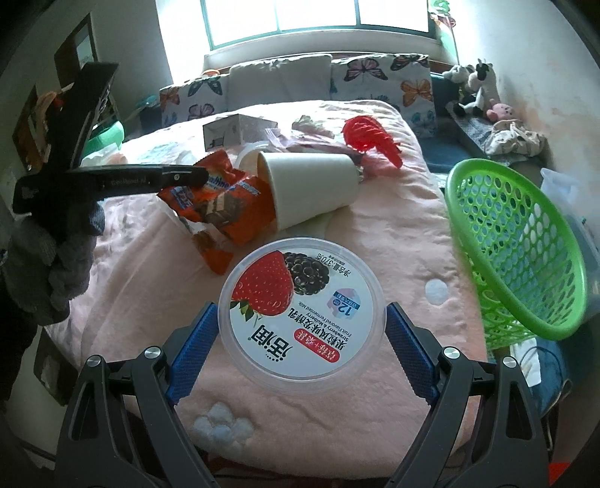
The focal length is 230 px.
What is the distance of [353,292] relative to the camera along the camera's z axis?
11.7 cm

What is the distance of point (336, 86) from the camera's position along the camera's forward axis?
3.175 ft

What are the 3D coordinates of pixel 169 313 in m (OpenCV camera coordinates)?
(-0.115, 0.062, 0.170)

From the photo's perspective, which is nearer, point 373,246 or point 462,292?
point 462,292

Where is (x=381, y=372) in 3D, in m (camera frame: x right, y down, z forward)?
(0.051, 0.083, 0.125)

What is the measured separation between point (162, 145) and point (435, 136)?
1.255m

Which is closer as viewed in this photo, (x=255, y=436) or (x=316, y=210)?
(x=255, y=436)

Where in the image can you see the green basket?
(525, 244)

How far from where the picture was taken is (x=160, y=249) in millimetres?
224

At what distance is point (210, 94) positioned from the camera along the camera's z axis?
1056 millimetres

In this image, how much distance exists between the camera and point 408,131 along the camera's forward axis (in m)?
0.365

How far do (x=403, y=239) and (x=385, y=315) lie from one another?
0.351 feet

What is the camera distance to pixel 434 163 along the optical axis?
82.7cm

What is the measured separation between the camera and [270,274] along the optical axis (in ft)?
0.406

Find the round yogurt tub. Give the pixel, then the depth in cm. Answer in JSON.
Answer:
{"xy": [302, 308], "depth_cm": 11.2}

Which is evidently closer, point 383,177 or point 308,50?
point 383,177

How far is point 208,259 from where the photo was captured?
18.7cm

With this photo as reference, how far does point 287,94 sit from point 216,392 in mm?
1237

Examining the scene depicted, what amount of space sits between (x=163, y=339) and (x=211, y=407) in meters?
0.072
